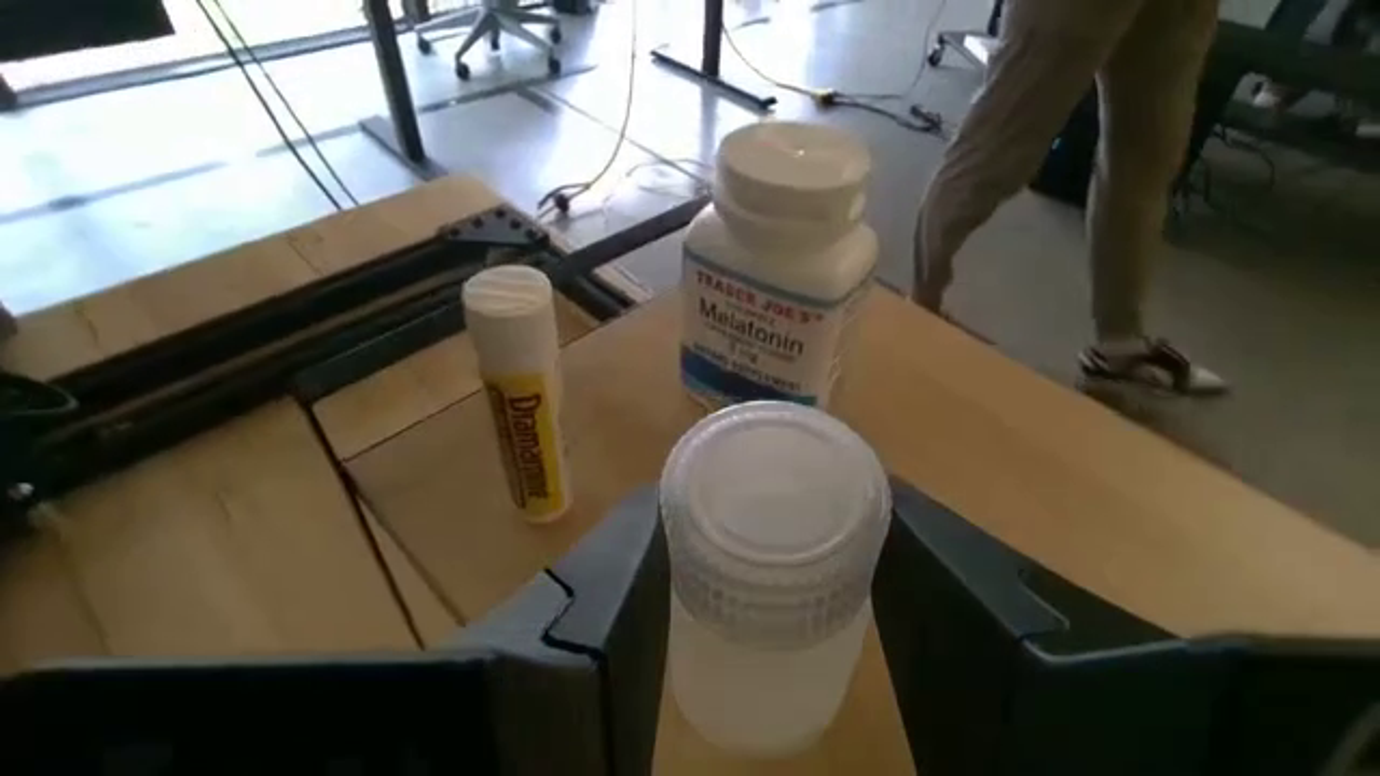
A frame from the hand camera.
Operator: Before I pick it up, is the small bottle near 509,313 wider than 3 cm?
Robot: Nope.
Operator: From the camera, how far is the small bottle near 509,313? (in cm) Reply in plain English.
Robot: Judging by eye, the small bottle near 509,313 is 14.4 cm from the camera.
